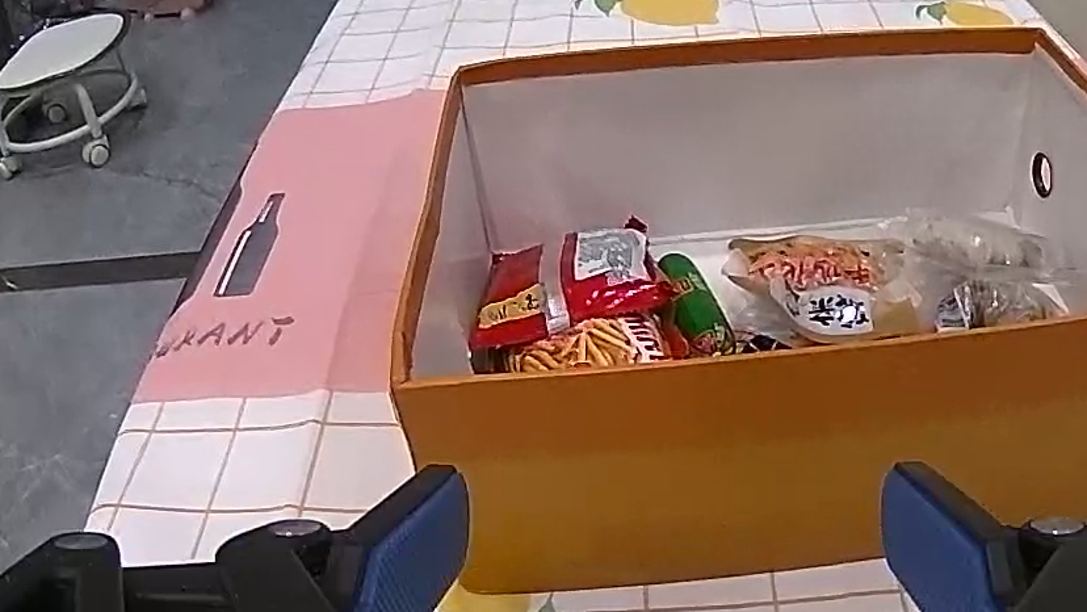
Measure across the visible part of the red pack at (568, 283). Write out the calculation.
Physical size ~ 7.9 cm
Endpoints: (479, 307), (653, 261)
Size in the image = sqrt((653 - 479)**2 + (307 - 261)**2) = 180 px
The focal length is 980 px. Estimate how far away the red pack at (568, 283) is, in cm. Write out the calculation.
Depth = focal length * physical size / size in the image = 980 * 7.9 / 180 = 43.0 cm
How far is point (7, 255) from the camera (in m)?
1.235
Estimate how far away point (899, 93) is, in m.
0.479
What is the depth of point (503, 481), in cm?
31.1
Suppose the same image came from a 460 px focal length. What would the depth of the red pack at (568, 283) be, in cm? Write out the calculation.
Depth = focal length * physical size / size in the image = 460 * 7.9 / 180 = 20.2 cm
